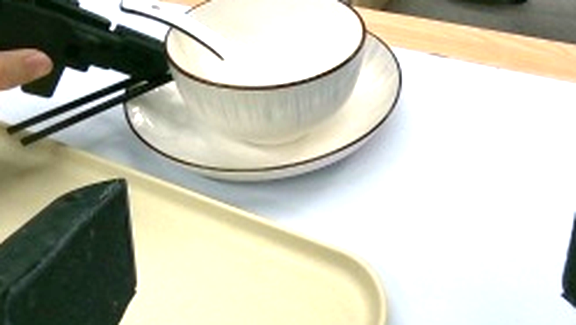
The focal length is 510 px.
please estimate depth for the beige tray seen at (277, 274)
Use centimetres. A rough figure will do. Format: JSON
{"value_cm": 25}
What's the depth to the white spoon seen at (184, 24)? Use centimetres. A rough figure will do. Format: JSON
{"value_cm": 30}
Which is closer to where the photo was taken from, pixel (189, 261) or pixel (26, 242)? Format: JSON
{"value": "pixel (26, 242)"}
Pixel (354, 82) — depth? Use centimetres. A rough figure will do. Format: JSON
{"value_cm": 29}
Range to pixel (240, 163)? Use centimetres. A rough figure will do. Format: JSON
{"value_cm": 30}
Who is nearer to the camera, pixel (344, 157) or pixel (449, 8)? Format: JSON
{"value": "pixel (344, 157)"}
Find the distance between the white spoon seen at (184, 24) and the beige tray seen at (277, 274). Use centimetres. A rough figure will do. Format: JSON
{"value_cm": 16}
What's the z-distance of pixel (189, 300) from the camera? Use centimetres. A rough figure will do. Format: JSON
{"value_cm": 25}
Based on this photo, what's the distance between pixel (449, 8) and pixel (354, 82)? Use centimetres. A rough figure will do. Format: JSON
{"value_cm": 162}
